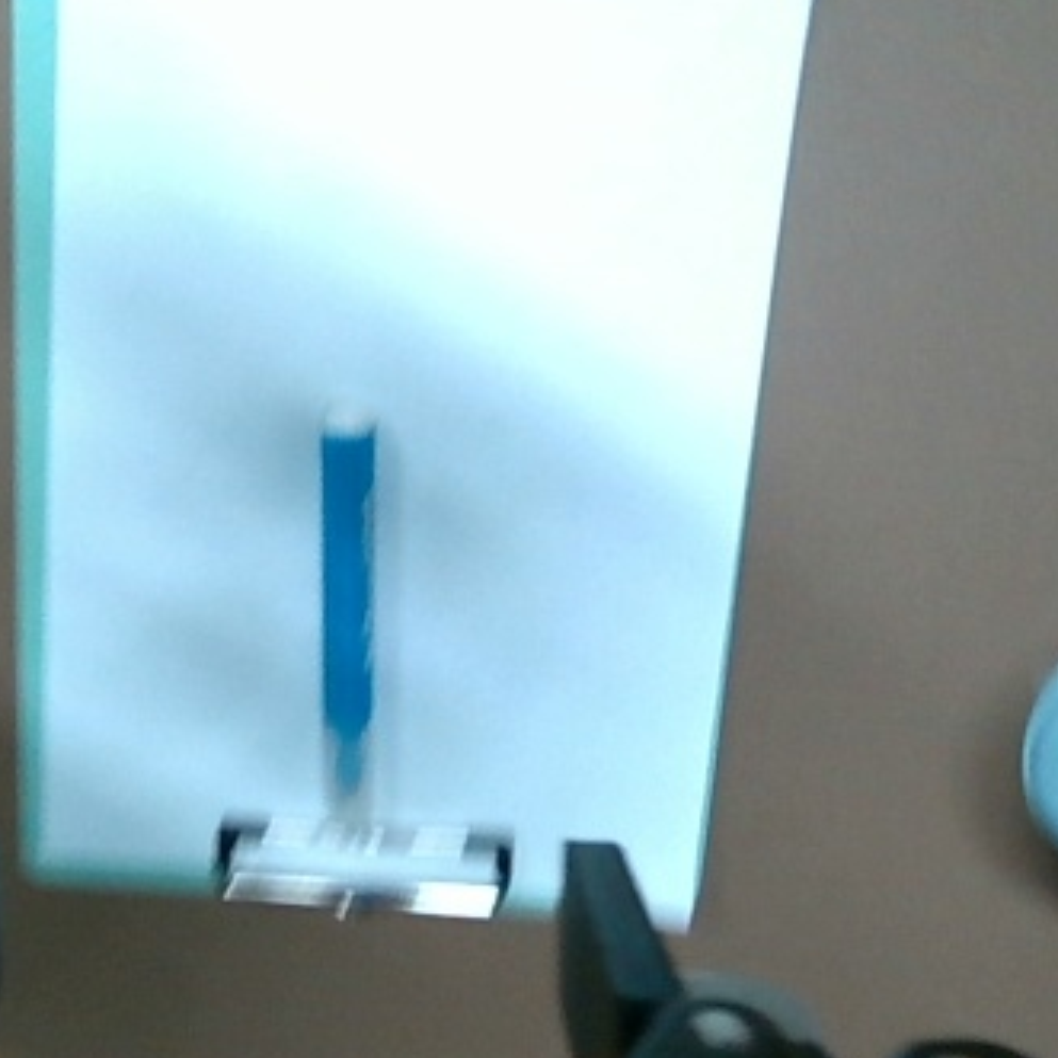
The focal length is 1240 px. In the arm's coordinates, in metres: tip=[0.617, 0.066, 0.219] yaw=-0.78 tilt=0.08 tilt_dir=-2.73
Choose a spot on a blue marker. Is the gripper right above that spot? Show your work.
Blue marker: at (350, 436)
Going straight down, the gripper lands at: (346, 506)
Offset right in the image ≈ 0.001 m
Offset up in the image ≈ 0.022 m
Image right, in the arm's axes = (cos(yaw), sin(yaw)) = (cos(-0.78), sin(-0.78)) = (0.711, -0.703)
Image up, in the arm's axes = (-sin(yaw), cos(yaw)) = (0.703, 0.711)
Move = offset right * image right + offset up * image up = 0.001 * (0.711, -0.703) + 0.022 * (0.703, 0.711) = (0.016, 0.015) m
Goal = tip + move = (0.617, 0.066) + (0.016, 0.015) = (0.633, 0.081) m
Length of the move = sqrt(0.016^2 + 0.015^2) = 0.022 m
Lined up (within 0.02 m)? 0.022 >= 0.02, so no
